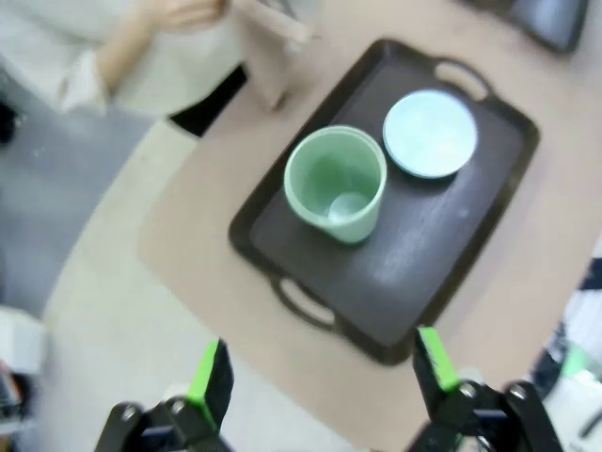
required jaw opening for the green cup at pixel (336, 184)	9.2 cm
